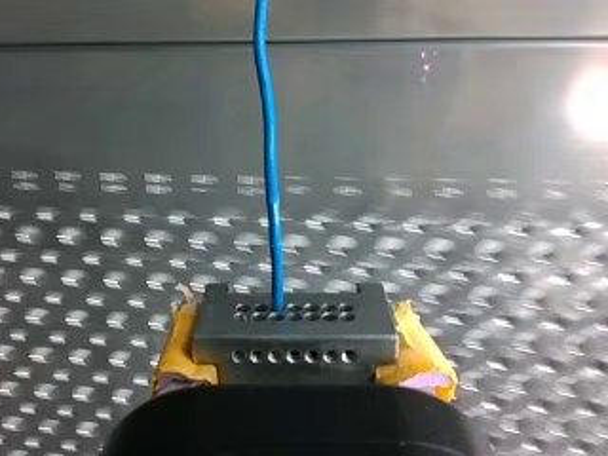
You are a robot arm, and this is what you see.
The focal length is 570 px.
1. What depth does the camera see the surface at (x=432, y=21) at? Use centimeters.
21 cm
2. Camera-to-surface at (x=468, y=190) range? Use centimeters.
23 cm
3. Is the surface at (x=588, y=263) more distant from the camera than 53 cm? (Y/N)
N
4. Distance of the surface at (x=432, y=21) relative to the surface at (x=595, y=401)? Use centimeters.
17 cm
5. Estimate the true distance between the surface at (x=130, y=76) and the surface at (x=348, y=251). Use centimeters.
11 cm
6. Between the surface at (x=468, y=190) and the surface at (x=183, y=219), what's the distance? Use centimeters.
12 cm
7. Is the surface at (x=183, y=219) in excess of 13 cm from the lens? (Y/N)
Y
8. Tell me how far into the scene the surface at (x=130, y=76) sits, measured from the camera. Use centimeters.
23 cm
